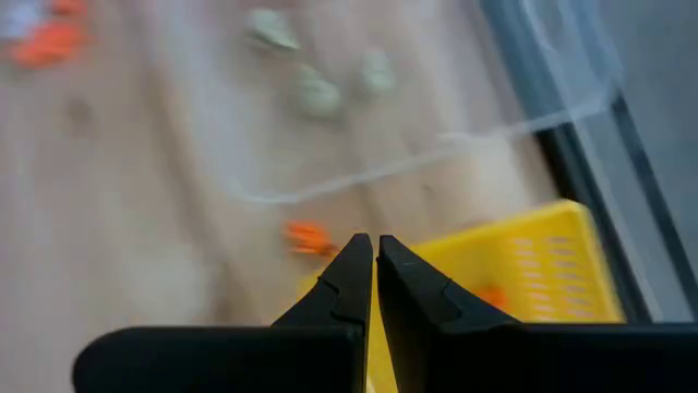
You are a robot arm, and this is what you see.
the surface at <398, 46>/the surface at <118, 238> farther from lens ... The surface at <398, 46>.
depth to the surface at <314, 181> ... 9 inches.
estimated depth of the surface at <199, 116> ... 8 inches.
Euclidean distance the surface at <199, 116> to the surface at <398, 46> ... 6 inches.
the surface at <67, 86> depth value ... 8 inches.
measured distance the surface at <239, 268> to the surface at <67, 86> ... 6 inches.
